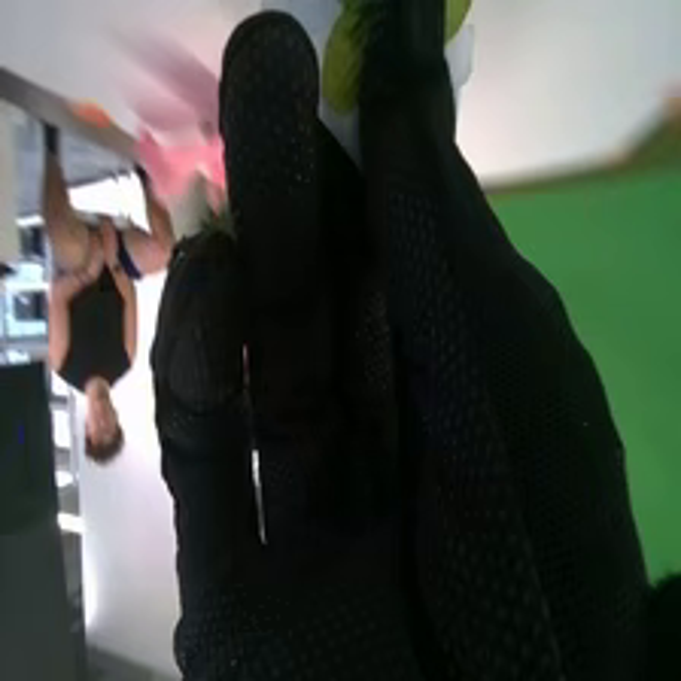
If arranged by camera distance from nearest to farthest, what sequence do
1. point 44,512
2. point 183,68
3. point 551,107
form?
1. point 183,68
2. point 551,107
3. point 44,512

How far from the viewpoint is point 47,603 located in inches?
22.55

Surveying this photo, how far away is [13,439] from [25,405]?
0.033 metres

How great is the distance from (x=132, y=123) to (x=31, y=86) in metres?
0.039

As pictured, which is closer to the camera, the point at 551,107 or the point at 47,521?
the point at 551,107

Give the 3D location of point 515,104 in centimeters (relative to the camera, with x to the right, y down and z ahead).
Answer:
(9.9, -7.6, 19.8)

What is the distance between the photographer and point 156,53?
139 millimetres

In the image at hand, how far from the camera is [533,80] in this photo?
0.177 meters

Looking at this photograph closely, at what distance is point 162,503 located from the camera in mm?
2713

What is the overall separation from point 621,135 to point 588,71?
10.6 centimetres

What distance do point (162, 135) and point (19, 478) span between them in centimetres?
58.0

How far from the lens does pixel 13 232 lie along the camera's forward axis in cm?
162.6

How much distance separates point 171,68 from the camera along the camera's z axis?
14.8 centimetres

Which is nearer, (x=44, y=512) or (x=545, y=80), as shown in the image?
(x=545, y=80)

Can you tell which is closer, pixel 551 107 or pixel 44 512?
pixel 551 107

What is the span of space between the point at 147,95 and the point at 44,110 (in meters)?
0.056

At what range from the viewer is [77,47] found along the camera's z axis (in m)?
0.133

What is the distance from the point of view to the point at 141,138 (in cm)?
19.3

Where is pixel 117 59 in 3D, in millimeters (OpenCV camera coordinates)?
(-94, -65, 141)

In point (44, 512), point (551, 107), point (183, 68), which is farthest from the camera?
point (44, 512)

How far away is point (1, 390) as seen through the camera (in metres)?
0.538

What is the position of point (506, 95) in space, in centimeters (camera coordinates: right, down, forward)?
(9.0, -7.5, 18.9)

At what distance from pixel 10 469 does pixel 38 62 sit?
1.949 ft
